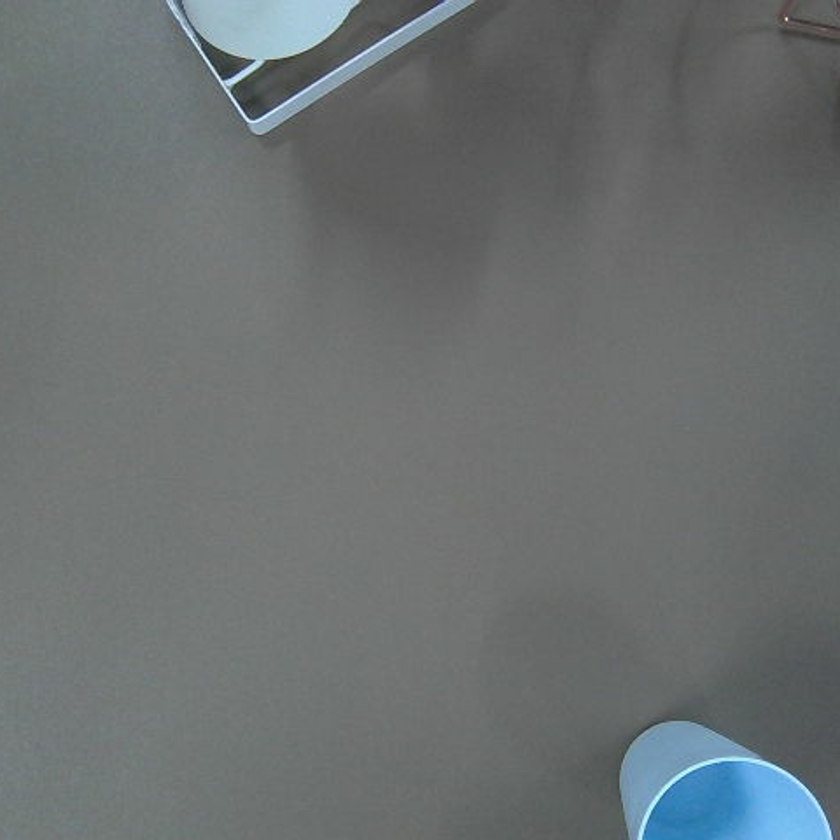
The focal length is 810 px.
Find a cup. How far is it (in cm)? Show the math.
Position in the image: (674, 753)
Edge pixels: (620, 780), (798, 780)
Size in pixels = 798 − 620 = 178 px
True size ≈ 7.8 cm
Depth = focal length × true size ÷ size in pixels = 810 × 7.8 ÷ 178 = 35.5 cm
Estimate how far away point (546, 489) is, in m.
0.401
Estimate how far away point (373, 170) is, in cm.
41.1
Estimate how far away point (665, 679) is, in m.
0.395
